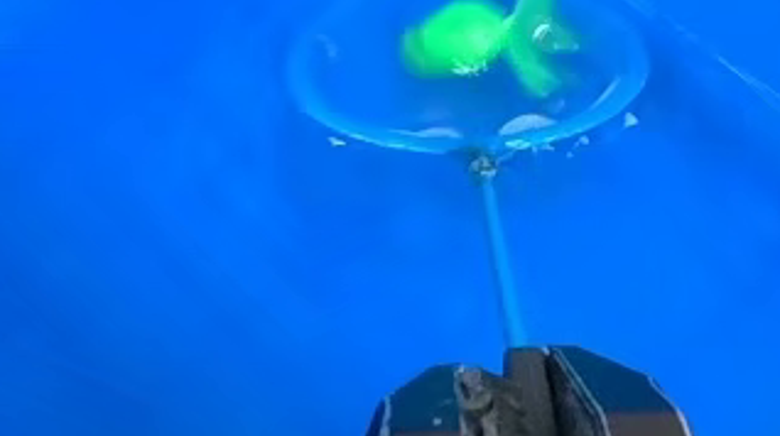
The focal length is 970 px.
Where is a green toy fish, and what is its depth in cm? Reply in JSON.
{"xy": [472, 33], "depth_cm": 19.6}
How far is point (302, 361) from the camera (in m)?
0.171
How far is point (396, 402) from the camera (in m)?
0.075
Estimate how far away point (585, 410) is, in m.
0.075
